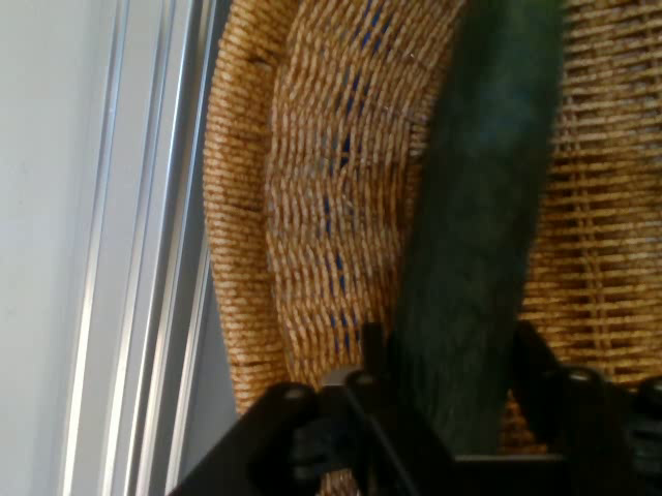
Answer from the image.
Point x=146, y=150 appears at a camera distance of 331 mm.
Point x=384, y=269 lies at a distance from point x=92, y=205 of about 197 mm.
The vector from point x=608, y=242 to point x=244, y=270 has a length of 121 mm.
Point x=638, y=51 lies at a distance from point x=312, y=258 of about 125 mm.
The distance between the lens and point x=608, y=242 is 210 mm.
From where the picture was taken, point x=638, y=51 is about 203 mm away.
